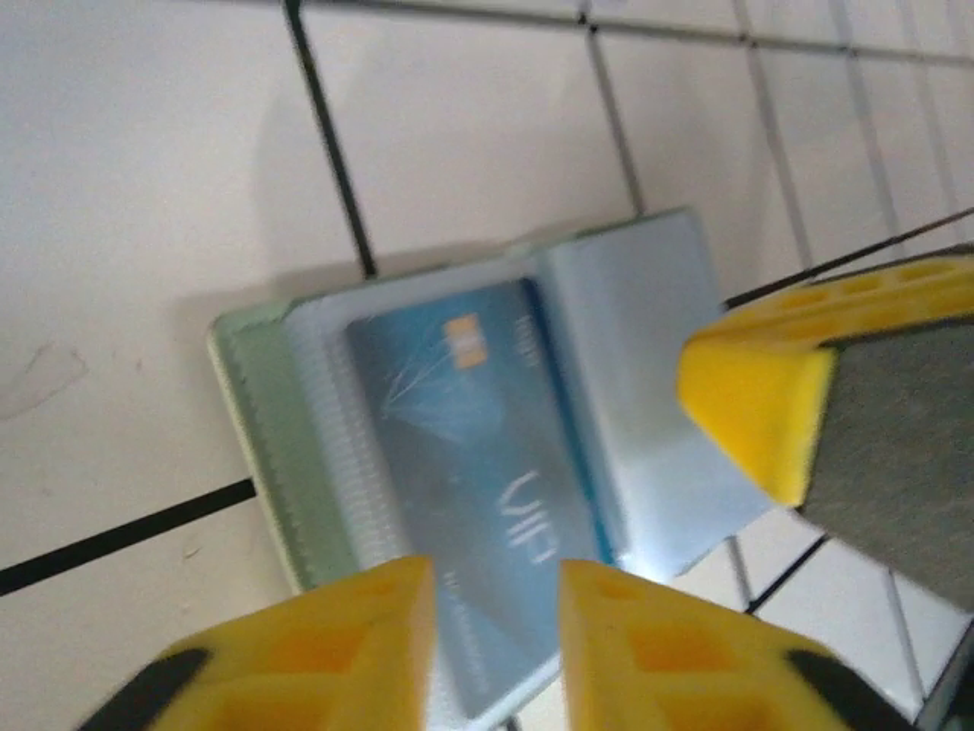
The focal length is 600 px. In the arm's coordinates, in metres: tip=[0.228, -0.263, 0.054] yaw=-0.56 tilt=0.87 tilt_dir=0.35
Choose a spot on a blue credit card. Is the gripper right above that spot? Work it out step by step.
Blue credit card: at (457, 459)
Spot straight below the gripper: (393, 564)
Gap right in the picture ≈ 0.014 m
Gap up in the picture ≈ 0.022 m
Picture right, in the arm's axes = (cos(yaw), sin(yaw)) = (cos(-0.56), sin(-0.56)) = (0.847, -0.531)
Picture up, in the arm's axes = (-sin(yaw), cos(yaw)) = (0.531, 0.847)
Move = gap right × picture right + gap up × picture up = 0.014 × (0.847, -0.531) + 0.022 × (0.531, 0.847) = (0.024, 0.011) m
New position = tip + move = (0.228, -0.263) + (0.024, 0.011) = (0.252, -0.252) m
Distance to move = √(0.024² + 0.011²) = 0.026 m
Lined up (within 0.02 m)? 0.026 ≥ 0.02, so no
